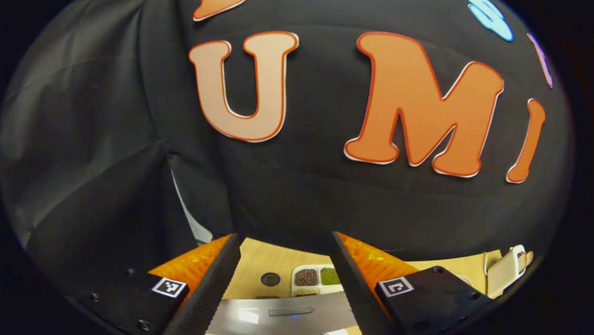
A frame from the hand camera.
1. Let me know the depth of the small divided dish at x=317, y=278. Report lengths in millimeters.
489
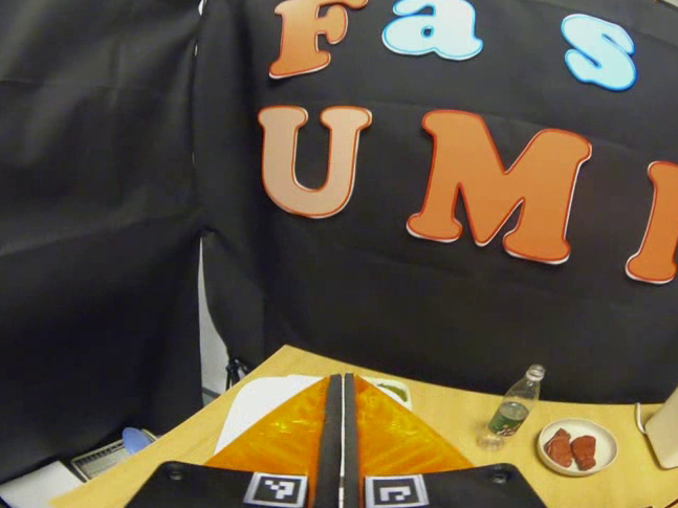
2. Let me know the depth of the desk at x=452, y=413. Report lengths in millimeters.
634
